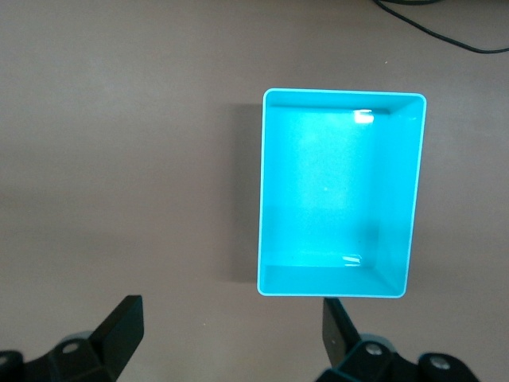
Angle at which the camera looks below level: 80°
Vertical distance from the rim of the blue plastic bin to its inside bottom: 9.6 cm
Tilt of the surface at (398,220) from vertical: 6°
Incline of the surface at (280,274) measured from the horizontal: 88°
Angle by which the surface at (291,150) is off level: 0°
